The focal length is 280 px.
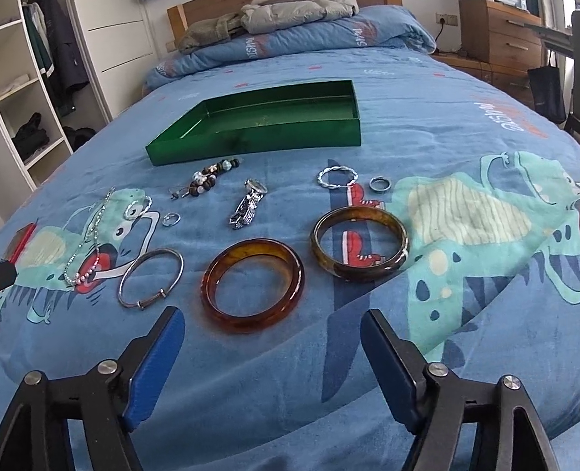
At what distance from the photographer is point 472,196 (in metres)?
0.224

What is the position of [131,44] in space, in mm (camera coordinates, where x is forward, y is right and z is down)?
(1349, -1048, -1307)

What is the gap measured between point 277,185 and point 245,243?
87mm

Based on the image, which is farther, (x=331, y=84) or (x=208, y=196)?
(x=331, y=84)

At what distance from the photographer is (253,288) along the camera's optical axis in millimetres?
198

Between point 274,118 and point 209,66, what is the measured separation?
1147 mm

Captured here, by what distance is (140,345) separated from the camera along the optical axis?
0.077 m

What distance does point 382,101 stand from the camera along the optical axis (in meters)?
0.438

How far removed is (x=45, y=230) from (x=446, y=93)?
2.622 ft

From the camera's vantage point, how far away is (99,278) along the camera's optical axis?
0.783 ft

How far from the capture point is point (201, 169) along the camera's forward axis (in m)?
0.341

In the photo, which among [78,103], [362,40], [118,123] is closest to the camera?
[118,123]

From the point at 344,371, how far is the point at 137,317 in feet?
0.530

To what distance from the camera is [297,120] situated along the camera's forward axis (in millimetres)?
406

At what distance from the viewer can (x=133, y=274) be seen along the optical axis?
0.765ft

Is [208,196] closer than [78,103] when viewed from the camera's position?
Yes

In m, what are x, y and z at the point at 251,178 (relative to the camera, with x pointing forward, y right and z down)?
(0.301, -0.041, -0.063)

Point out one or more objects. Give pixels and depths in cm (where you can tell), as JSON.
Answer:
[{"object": "thin silver cuff bracelet", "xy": [152, 278]}, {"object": "dark beaded bracelet", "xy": [208, 183]}, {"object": "amber bangle", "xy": [253, 284]}, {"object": "darker tortoiseshell bangle", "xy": [360, 243]}, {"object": "green tray", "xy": [257, 138], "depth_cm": 32.7}, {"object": "blue dinosaur-print bedspread", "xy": [426, 116], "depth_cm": 37.1}]
